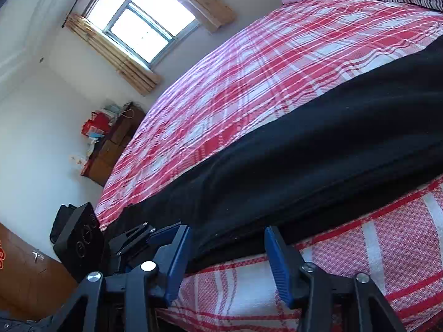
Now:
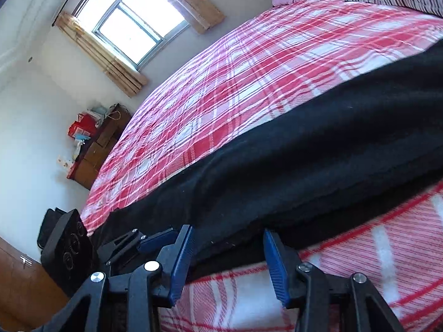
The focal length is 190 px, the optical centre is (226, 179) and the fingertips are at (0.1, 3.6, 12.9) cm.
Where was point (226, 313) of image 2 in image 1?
[227, 302]
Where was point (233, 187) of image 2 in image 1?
[240, 184]
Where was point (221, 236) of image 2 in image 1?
[225, 230]
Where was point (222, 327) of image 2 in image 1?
[222, 315]
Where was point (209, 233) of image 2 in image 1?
[215, 228]
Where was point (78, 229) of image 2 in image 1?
[91, 221]
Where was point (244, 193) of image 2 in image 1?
[250, 190]
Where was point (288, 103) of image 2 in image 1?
[293, 103]
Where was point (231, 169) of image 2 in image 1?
[238, 166]
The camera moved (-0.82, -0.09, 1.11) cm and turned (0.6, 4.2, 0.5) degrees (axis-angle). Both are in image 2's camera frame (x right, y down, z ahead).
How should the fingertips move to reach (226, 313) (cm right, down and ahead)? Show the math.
In image 1: (227, 302)
Lens distortion: large, but it has little effect on this depth
Without the rotation = (227, 302) rotated by (-0.6, -4.2, -0.5) degrees = (214, 305)
Shift in x = 214 - 226 = -12 px
Pixels from centre = 214 - 226 = -12 px
Depth = (focal length * move right - pixels from centre * move ahead) / shift = (190 * (-0.82) - (-12) * 1.11) / (-12) = (-155.8 - (-13.32)) / (-12) = -142.48 / (-12) = 11.9 cm
Right of the camera: about 0.0 cm
Down from the camera: about 10.3 cm
From the fingertips = (right, down, depth) - fingertips = (0.0, 10.3, 11.9) - (0.1, 3.6, 12.9) = (-0.1, 6.7, -1.0) cm
Between the fingers? no
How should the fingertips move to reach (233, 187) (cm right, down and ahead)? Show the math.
In image 1: (240, 184)
Lens distortion: small
Without the rotation = (240, 184) rotated by (-0.6, -4.2, -0.5) degrees = (226, 186)
Shift in x = 226 - 233 = -7 px, too small to triangulate
Estimated depth: about 16.7 cm
Right of the camera = (x - centre x) * depth / focal length = (233 - 226) * 16.7 / 190 = 0.6 cm
Down from the camera = (y - centre y) * depth / focal length = (187 - 179) * 16.7 / 190 = 0.7 cm
From the fingertips = (right, down, depth) - fingertips = (0.6, 0.7, 16.7) - (0.1, 3.6, 12.9) = (0.5, -2.9, 3.8) cm
Between the fingers? no
